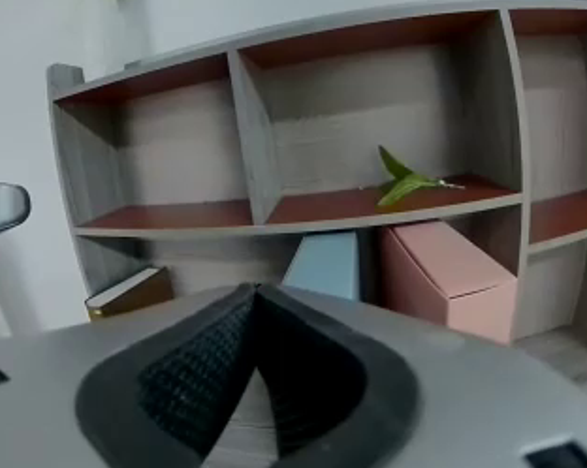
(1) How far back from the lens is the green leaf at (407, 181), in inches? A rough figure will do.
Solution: approximately 13 in
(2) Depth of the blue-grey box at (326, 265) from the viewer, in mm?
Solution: approximately 268 mm
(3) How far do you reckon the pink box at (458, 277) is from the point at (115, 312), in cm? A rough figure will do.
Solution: approximately 46 cm
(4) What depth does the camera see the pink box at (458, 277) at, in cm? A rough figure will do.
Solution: approximately 21 cm
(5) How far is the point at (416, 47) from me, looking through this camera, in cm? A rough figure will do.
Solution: approximately 35 cm
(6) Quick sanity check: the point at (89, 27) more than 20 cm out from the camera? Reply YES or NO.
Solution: YES
